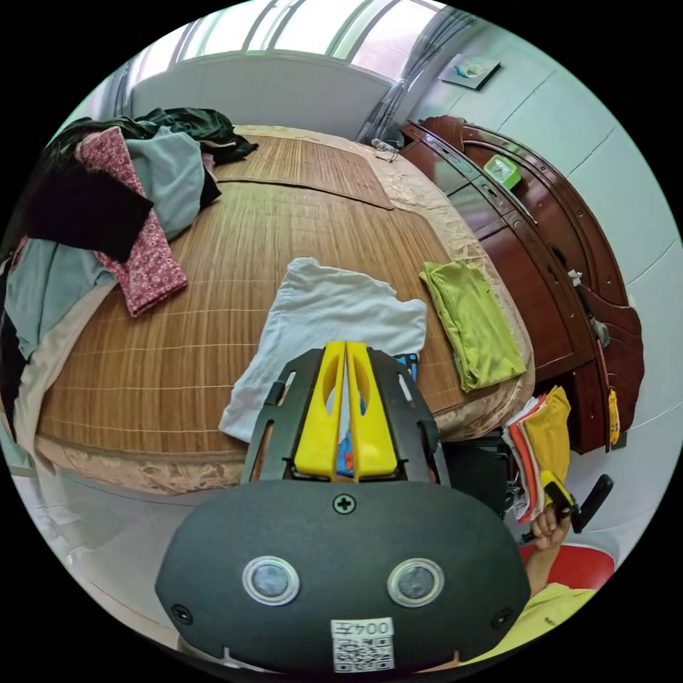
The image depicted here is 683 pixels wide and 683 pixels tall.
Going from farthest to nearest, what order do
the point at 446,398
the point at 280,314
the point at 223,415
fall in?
the point at 446,398 → the point at 280,314 → the point at 223,415

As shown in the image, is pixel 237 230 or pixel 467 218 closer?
pixel 237 230

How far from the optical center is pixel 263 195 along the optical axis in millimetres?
566

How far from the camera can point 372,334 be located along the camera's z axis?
18.37 inches

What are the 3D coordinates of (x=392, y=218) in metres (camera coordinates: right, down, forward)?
(0.213, -0.604, 0.797)

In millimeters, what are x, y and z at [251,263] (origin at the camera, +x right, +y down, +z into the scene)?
(-245, -220, 456)

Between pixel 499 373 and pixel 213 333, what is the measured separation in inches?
34.24

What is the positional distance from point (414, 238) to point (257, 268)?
692mm

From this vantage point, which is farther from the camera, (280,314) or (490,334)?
(490,334)

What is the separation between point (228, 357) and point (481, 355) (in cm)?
70.6

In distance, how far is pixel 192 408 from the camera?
297mm

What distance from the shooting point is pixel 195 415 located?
295 mm

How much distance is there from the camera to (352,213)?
69.3 centimetres

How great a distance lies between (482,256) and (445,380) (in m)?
0.763

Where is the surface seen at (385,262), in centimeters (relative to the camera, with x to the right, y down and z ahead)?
(13.5, -29.3, 64.1)

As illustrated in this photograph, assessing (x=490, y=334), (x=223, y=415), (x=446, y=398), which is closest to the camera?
(x=223, y=415)

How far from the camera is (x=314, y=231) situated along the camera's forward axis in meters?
0.577

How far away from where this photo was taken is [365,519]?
4.2 centimetres

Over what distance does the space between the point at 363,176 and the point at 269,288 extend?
3.299 feet

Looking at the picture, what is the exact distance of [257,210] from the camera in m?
0.530

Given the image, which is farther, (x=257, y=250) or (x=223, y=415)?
(x=257, y=250)

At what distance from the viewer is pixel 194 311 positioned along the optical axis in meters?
0.362

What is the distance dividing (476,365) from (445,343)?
4.75 inches
